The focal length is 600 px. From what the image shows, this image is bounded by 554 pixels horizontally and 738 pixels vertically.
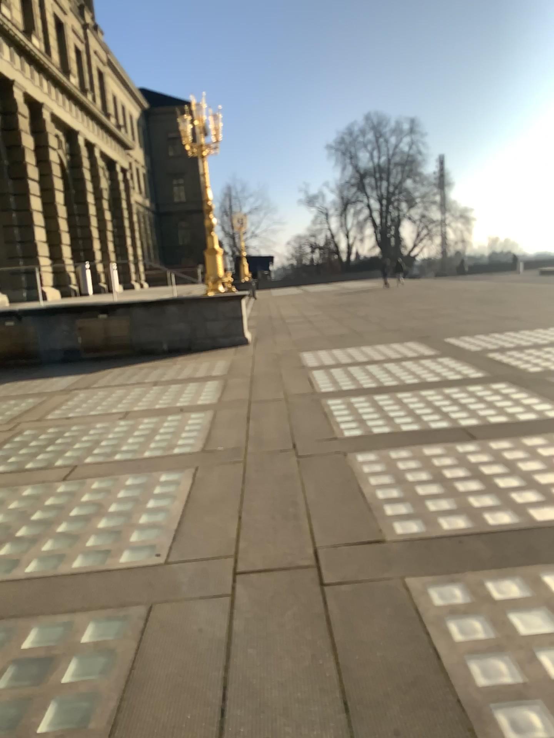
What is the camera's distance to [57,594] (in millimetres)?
3051

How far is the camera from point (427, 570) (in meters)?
2.99

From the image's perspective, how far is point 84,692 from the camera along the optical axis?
233 centimetres

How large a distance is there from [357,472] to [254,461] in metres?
0.93

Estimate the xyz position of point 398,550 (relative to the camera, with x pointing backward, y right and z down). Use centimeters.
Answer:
(-322, 65, 101)

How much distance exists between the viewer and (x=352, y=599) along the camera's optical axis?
9.14ft

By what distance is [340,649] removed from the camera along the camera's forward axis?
8.03 ft

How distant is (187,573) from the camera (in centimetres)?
318

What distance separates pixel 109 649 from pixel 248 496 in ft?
5.73

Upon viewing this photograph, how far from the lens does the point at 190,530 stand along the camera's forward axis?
12.3 feet

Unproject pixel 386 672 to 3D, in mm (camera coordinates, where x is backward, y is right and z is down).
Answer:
(-2289, 421, 1181)

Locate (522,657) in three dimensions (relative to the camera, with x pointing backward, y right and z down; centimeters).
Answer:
(-230, 94, 113)

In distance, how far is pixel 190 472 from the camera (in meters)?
4.82

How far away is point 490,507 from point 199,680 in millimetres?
2076

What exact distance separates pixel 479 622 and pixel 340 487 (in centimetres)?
176

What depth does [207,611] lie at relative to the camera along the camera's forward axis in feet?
9.18
